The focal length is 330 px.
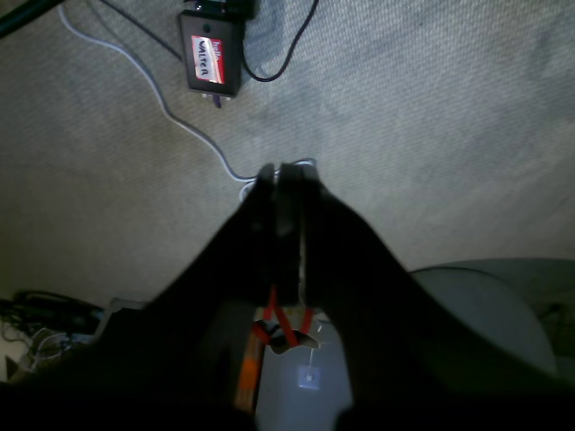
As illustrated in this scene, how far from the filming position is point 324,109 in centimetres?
70.2

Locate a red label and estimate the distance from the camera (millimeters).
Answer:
(210, 60), 567 millimeters

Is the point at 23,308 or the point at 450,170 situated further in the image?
the point at 23,308

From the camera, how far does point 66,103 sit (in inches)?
29.35

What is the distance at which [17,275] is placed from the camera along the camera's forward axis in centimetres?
132.8

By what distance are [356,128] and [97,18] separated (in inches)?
21.51

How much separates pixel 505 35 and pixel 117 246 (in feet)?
3.908

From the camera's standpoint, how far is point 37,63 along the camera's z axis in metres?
0.684

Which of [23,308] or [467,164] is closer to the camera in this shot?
[467,164]

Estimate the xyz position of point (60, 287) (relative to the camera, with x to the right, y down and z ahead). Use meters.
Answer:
(-0.938, 0.295, 1.371)

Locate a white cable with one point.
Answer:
(162, 102)

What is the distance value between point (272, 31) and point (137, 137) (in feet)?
1.356

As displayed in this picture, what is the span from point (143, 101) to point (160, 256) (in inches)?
23.07

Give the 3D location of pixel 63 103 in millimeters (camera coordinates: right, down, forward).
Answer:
(-502, -253, 746)

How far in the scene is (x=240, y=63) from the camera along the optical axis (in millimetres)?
581

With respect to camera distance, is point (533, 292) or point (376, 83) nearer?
point (376, 83)

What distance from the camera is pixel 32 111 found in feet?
2.524

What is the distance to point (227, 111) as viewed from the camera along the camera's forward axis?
730mm

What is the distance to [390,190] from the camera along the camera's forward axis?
0.848m
